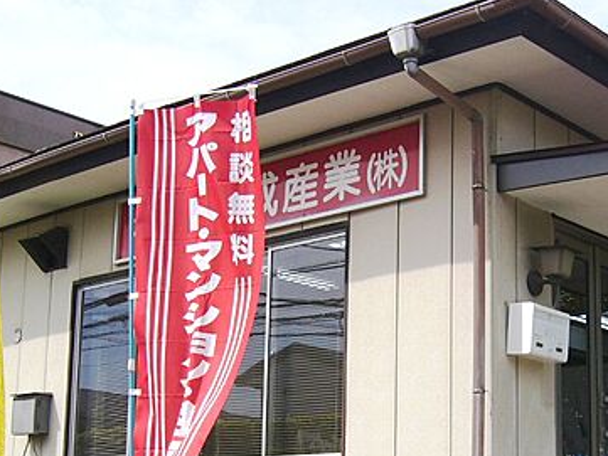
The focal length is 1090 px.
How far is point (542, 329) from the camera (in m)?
5.773
